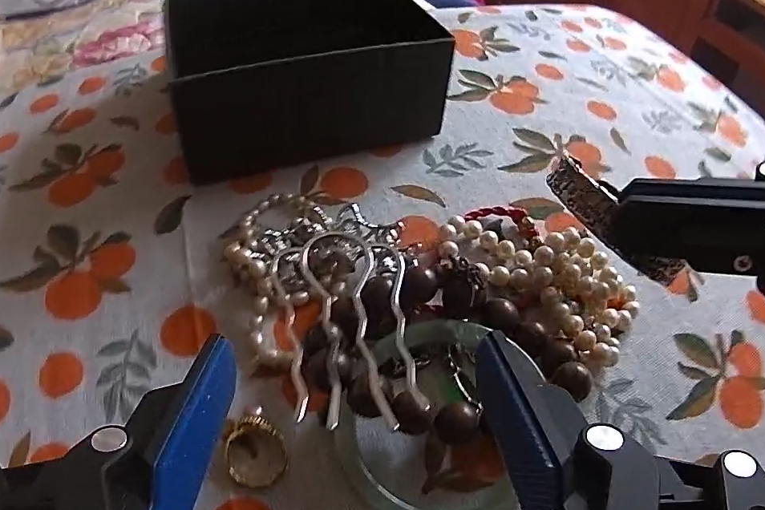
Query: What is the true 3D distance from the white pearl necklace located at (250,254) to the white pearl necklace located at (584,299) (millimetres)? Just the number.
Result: 125
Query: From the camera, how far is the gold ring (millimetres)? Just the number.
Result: 138
